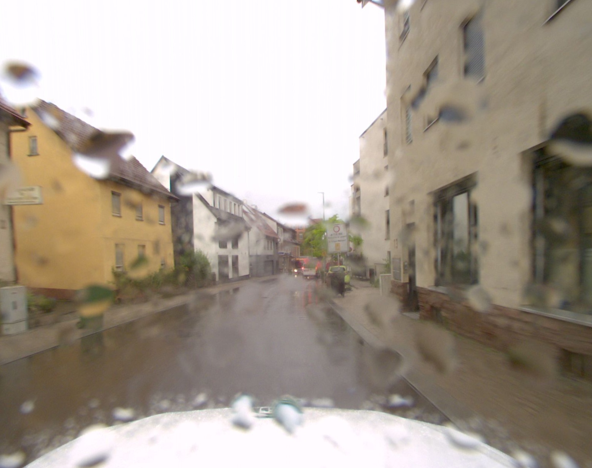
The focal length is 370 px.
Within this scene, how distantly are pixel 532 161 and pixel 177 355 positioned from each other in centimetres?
638

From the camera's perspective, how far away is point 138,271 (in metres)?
16.3

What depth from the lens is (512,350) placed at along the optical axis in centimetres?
596

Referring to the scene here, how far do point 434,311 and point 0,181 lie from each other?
12.1 meters

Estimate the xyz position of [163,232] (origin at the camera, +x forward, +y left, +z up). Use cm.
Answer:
(2169, 808, 8)

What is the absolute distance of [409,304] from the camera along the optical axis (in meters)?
11.4

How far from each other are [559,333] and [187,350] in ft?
18.6

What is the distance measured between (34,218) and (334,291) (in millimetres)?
14179

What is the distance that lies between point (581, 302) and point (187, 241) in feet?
96.7

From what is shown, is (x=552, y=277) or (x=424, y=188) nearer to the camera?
(x=552, y=277)

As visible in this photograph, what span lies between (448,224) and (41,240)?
16499 mm

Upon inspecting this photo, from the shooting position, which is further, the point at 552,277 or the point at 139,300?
the point at 139,300

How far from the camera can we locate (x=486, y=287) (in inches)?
264

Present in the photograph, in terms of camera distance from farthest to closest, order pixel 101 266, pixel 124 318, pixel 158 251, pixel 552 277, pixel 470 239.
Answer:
pixel 158 251
pixel 101 266
pixel 124 318
pixel 470 239
pixel 552 277

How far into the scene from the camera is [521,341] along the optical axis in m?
5.77

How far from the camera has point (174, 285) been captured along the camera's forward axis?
2119 cm

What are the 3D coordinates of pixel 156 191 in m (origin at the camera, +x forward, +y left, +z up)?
(20.00, 7.76, 2.26)

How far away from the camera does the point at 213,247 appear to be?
31269 millimetres

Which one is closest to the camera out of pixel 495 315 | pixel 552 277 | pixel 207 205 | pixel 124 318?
pixel 552 277

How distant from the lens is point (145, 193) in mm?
19932

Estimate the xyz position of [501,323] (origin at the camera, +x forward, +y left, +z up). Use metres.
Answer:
(6.28, -3.31, -1.46)

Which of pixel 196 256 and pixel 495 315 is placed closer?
pixel 495 315

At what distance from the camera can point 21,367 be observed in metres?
8.15
